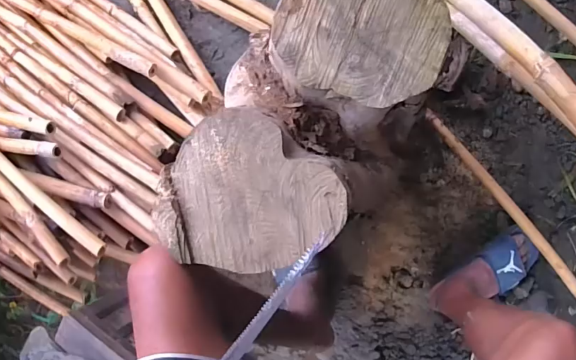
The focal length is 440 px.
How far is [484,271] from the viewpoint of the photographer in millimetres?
831

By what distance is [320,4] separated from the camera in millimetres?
505

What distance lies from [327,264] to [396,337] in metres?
0.242

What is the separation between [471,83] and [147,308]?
81.4cm

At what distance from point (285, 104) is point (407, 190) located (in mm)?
448

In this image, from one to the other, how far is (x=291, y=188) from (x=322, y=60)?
6.19 inches

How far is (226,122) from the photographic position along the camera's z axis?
0.520 m

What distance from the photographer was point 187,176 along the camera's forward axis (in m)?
0.536

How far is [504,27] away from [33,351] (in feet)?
2.717

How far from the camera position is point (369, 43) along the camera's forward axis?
1.675 feet

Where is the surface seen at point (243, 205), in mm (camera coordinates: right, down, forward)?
(-55, 32, 535)

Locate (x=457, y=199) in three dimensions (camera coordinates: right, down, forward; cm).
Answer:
(37.7, 4.3, 91.4)

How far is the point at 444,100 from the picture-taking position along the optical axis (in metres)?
0.893

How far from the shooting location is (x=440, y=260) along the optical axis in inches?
36.69

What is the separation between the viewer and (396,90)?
50.8 centimetres

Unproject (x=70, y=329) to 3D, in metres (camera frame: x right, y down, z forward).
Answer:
(-0.326, 0.218, 0.558)

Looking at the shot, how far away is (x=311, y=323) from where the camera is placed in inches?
32.09

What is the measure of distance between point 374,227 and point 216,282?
1.497 ft
